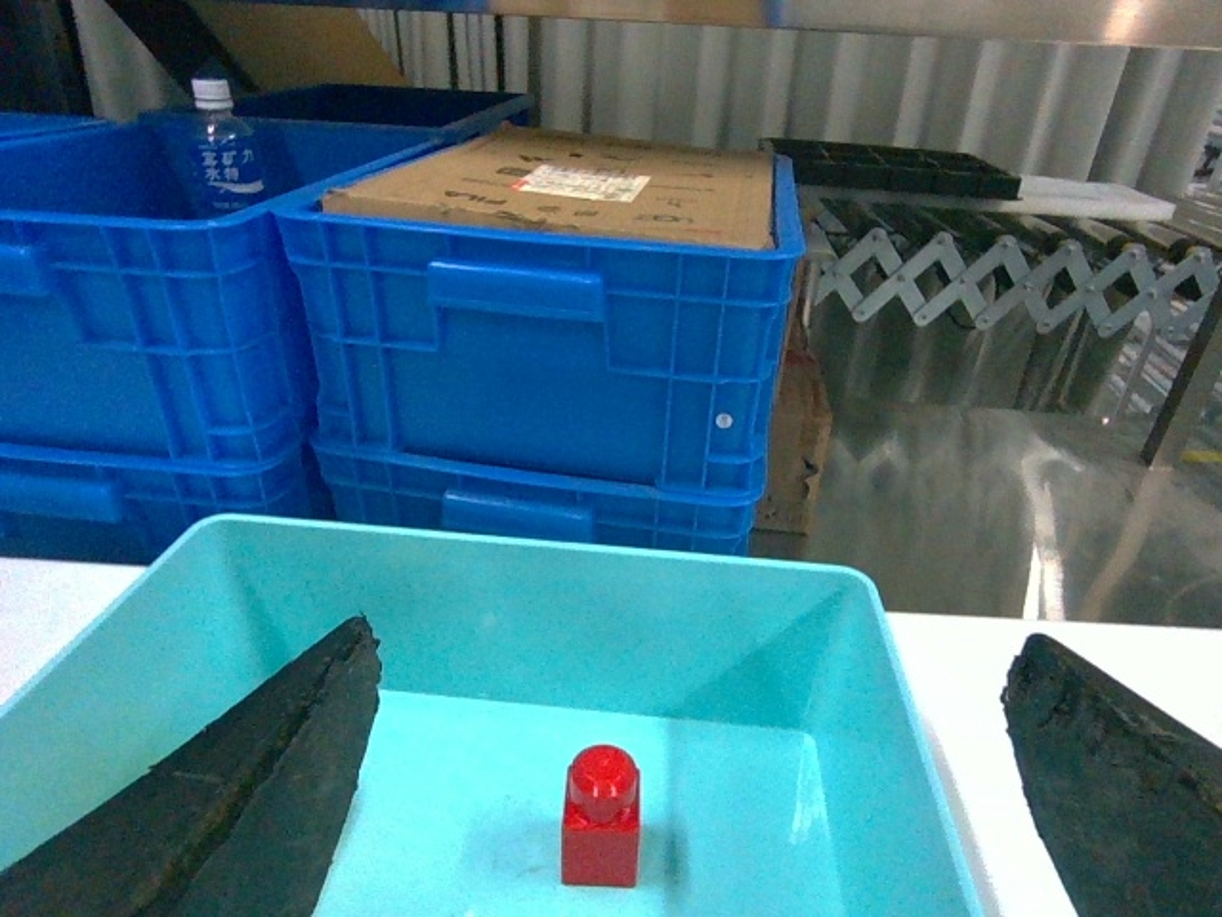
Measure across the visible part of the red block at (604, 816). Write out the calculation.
Actual size ≈ 3.0 cm
Edges: (564, 816), (640, 816)
Size in pixels = 640 - 564 = 76 px
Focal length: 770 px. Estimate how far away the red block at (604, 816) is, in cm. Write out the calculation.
Depth = focal length * actual size / size in pixels = 770 * 3.0 / 76 = 30.4 cm
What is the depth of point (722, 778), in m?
0.36
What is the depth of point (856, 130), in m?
1.75
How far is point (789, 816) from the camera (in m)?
0.35
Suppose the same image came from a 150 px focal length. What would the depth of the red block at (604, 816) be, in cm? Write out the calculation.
Depth = focal length * actual size / size in pixels = 150 * 3.0 / 76 = 5.9 cm
